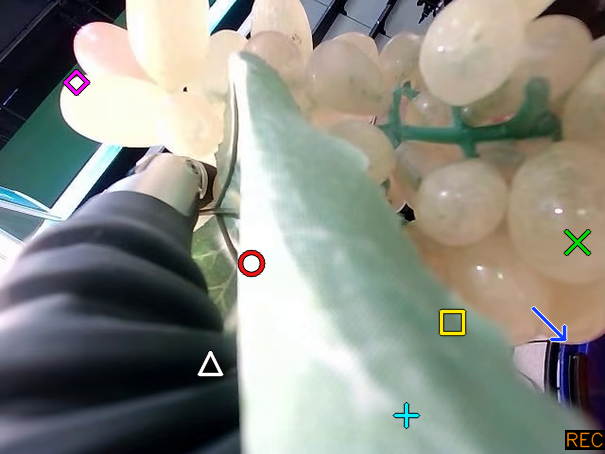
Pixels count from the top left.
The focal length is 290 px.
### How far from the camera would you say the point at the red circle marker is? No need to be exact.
69 millimetres.

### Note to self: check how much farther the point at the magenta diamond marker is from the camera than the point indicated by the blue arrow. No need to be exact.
20 millimetres.

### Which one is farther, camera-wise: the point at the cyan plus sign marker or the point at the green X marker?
The point at the green X marker.

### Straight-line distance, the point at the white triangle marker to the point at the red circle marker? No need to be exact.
23 millimetres.

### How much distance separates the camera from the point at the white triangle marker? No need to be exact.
51 millimetres.

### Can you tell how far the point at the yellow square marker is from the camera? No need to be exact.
60 millimetres.

